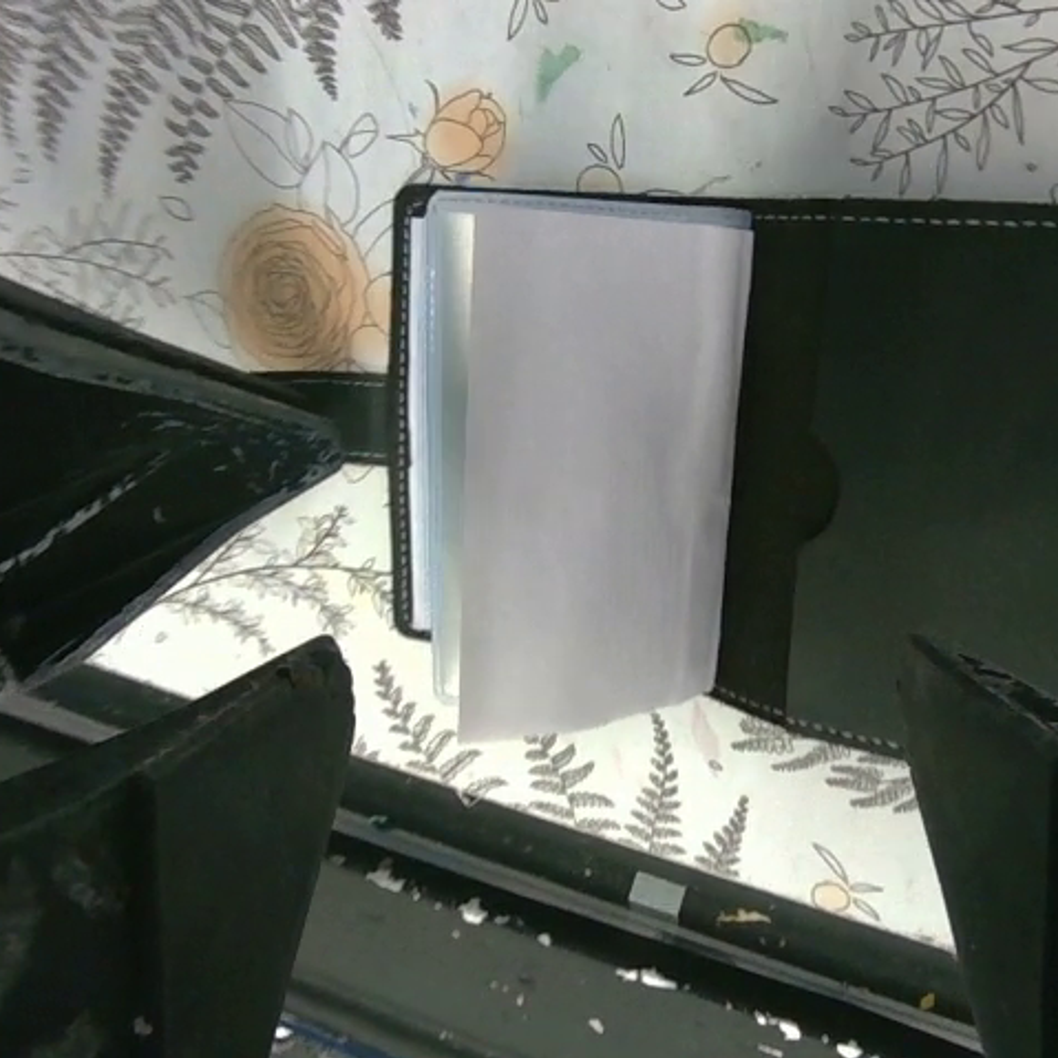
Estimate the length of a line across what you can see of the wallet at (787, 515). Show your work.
Actual span ≈ 10.7 cm
Opposite edges: (782, 724), (797, 199)
Apparent span = √((797 - 782)² + (724 - 199)²) = 525 px
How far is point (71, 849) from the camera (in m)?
0.076
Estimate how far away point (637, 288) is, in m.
0.174
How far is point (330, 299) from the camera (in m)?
0.220
